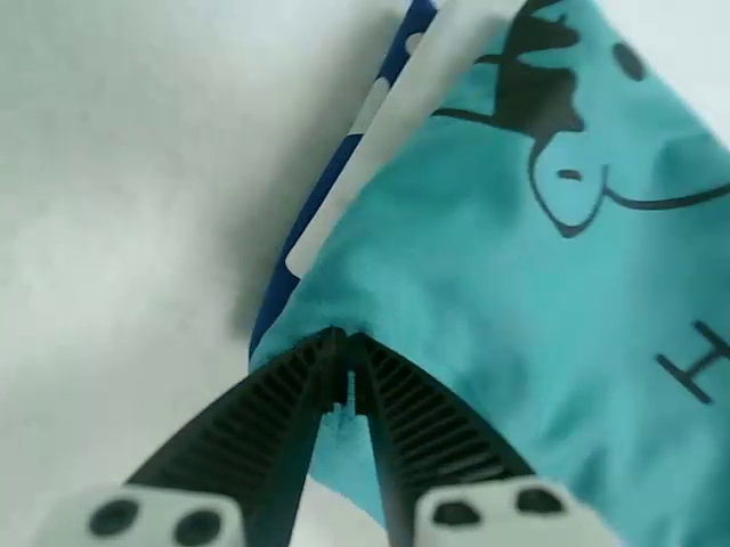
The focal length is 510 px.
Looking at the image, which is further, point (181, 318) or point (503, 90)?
point (181, 318)

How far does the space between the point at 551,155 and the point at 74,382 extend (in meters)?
0.170

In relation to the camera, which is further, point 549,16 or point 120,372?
point 120,372

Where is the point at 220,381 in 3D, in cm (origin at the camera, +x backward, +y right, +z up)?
(-18.7, -5.7, -3.9)

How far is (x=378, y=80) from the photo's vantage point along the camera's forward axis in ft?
0.577

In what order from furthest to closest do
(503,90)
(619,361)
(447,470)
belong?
(619,361) → (503,90) → (447,470)

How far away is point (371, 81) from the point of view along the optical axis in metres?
0.187

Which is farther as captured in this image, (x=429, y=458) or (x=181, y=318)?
(x=181, y=318)

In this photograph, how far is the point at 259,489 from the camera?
0.082 metres

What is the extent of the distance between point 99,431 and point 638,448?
0.182 meters

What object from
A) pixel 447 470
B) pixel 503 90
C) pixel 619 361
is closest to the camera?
pixel 447 470

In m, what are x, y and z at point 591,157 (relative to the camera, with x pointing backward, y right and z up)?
(-0.150, 0.062, 0.034)

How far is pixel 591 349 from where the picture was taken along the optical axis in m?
0.163

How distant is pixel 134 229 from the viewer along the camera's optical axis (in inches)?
6.89

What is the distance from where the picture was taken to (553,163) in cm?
14.4

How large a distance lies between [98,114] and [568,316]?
16.3 centimetres

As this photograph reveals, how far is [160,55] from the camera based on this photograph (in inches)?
6.74

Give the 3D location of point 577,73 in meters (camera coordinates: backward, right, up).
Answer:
(-0.143, 0.056, 0.056)

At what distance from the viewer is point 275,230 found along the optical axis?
7.29 inches

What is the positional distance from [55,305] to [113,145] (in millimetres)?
57

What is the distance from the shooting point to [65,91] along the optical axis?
16.6cm

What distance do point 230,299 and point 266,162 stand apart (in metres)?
0.050

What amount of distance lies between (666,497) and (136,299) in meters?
0.189
